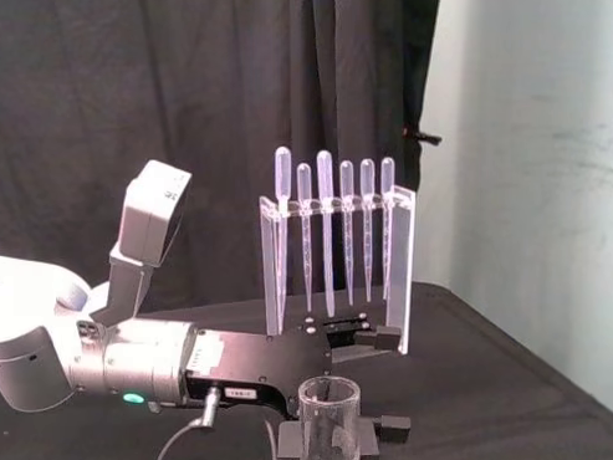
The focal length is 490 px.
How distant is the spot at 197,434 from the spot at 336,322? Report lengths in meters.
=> approx. 0.186 meters
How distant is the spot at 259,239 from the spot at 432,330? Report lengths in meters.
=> approx. 0.662 meters
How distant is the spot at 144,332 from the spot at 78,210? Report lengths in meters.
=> approx. 0.954 meters
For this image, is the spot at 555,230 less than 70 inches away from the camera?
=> yes
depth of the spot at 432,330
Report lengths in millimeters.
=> approx. 625 millimeters
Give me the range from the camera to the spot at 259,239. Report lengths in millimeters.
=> approx. 1216 millimeters
